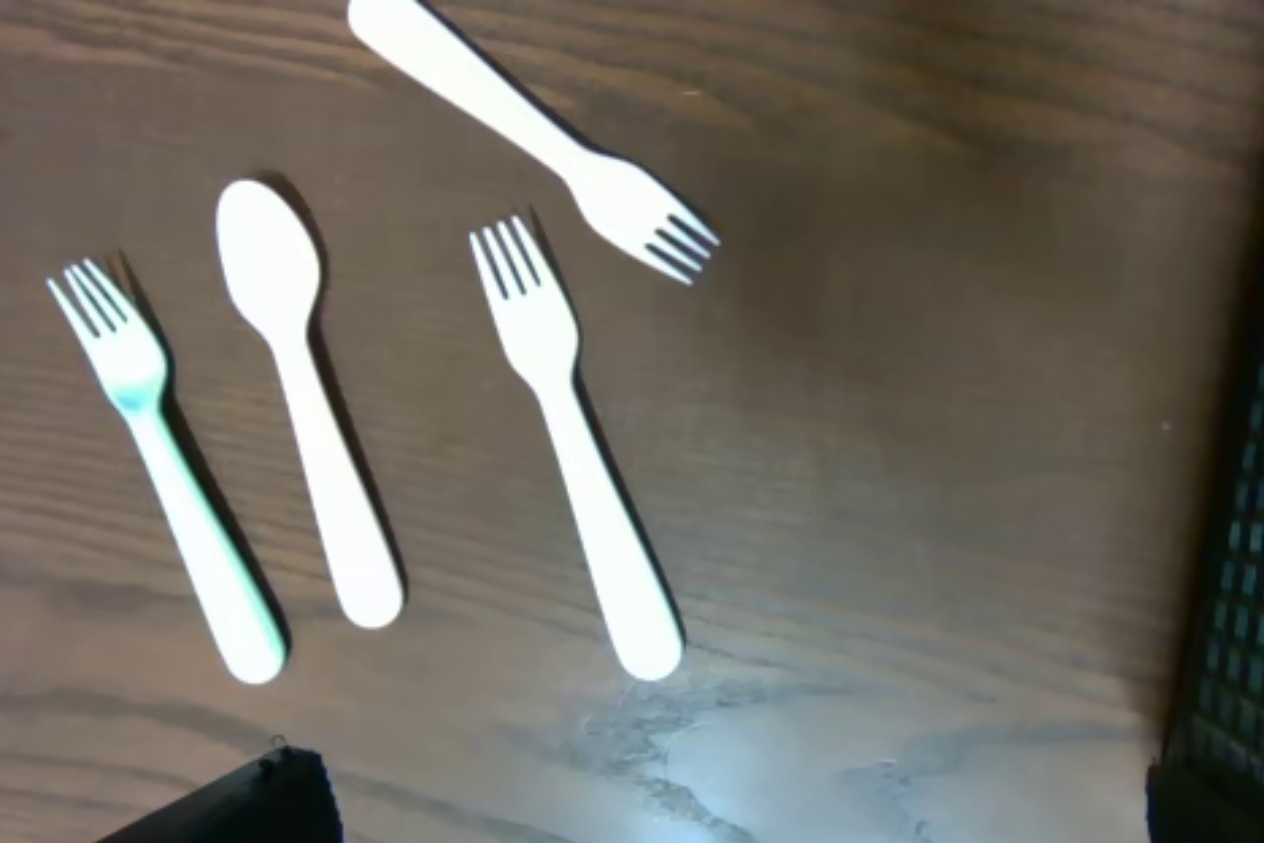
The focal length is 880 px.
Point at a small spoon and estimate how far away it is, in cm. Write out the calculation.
Pixel: (303, 393)
Edge pixels: (242, 179), (397, 614)
Size in pixels = √((397 - 242)² + (614 - 179)²) = 462 px
True size ≈ 16.4 cm
Distance = focal length × true size / size in pixels = 880 × 16.4 / 462 = 31.2 cm
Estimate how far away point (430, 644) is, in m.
0.309
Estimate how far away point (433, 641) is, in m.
0.309
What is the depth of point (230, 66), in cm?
31.5
